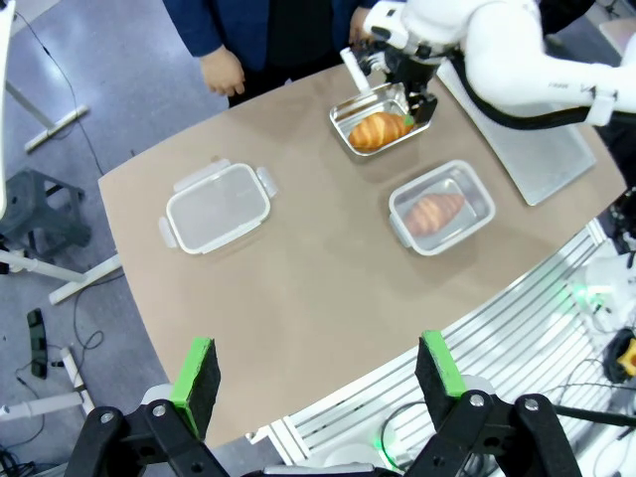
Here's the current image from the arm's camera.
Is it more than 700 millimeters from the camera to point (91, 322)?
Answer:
yes
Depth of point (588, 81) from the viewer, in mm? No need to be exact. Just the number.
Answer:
292
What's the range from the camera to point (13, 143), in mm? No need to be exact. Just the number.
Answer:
1642
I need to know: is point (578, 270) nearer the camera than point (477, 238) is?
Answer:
no
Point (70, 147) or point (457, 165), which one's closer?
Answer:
point (457, 165)
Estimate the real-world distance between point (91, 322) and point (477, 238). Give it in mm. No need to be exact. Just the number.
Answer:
1649
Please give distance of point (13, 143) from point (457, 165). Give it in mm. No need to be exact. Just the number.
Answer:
2477
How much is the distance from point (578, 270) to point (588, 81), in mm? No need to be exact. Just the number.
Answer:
700
